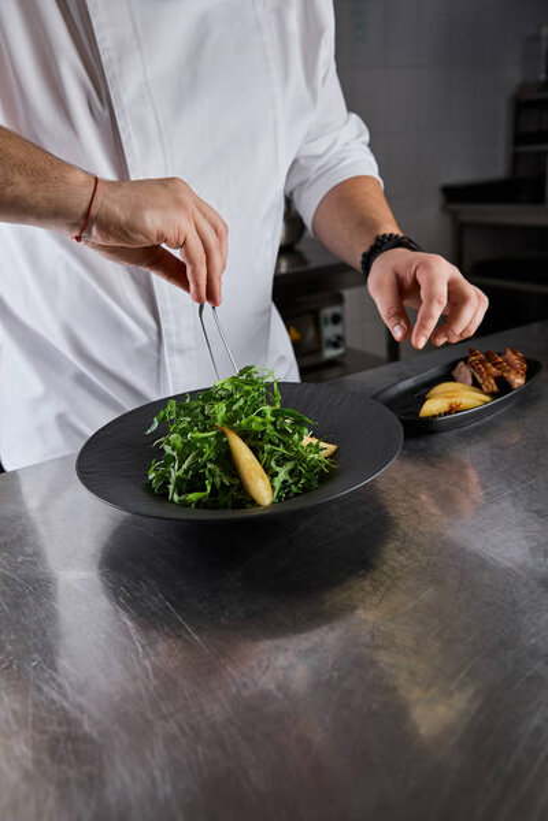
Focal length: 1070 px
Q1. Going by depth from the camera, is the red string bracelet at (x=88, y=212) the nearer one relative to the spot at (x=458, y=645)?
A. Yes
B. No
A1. B. No

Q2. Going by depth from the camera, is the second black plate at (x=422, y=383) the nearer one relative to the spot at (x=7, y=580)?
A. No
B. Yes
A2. A. No

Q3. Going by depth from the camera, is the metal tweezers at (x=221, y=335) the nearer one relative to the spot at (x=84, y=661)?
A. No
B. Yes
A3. A. No

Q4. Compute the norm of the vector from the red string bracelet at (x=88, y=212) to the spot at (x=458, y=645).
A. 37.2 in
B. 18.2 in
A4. B. 18.2 in

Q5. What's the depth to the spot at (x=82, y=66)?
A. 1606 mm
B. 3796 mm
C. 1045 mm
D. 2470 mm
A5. C. 1045 mm

